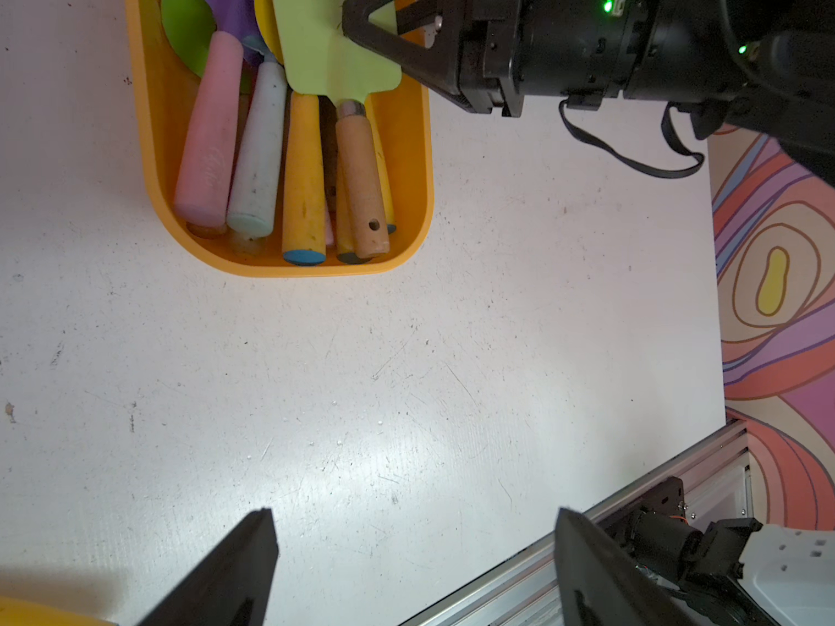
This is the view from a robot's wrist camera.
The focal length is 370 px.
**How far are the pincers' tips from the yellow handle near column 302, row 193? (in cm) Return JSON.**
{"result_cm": 18.5}

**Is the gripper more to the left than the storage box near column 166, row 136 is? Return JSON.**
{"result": false}

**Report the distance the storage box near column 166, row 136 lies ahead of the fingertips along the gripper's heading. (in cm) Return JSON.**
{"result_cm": 16.6}

